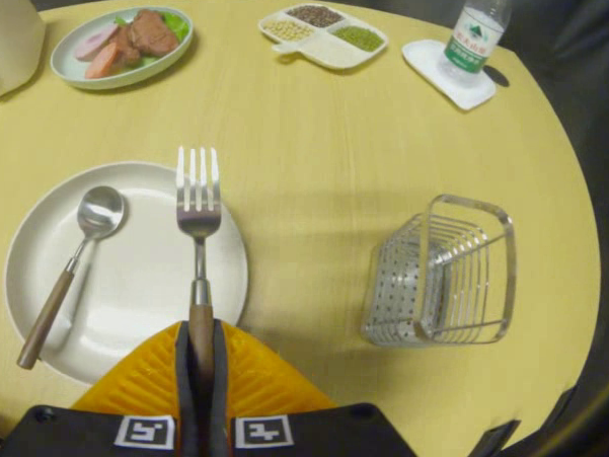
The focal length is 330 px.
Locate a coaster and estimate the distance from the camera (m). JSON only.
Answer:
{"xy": [437, 74], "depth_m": 0.404}

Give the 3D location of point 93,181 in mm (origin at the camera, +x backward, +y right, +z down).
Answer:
(-254, -189, -47)

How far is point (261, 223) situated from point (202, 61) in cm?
26.6

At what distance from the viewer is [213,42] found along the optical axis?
0.38 metres

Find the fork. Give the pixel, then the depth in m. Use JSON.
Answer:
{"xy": [199, 215], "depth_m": 0.152}

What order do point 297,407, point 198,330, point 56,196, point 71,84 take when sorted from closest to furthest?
point 297,407 → point 198,330 → point 56,196 → point 71,84

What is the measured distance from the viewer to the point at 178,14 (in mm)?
365

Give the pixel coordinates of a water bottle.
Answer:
(475,30)

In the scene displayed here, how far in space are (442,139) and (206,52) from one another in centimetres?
32.8

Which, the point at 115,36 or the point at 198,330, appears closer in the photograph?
the point at 198,330

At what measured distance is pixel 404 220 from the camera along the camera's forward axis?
1.022ft

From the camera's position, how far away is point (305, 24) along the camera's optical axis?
401 mm

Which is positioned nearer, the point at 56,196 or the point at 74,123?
the point at 56,196

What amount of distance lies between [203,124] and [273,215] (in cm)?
13.9

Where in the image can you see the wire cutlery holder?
(442, 276)

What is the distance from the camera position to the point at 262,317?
26.3 centimetres

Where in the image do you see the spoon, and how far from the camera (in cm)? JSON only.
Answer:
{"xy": [77, 255], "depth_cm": 22.6}

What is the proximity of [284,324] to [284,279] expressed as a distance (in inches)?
1.73

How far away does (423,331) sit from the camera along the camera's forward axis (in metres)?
0.18

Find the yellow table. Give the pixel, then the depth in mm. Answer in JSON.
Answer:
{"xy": [320, 129], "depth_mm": 340}

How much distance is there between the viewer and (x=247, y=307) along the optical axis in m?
0.27

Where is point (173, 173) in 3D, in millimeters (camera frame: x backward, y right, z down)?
(-265, -111, -54)

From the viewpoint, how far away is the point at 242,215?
0.960 feet
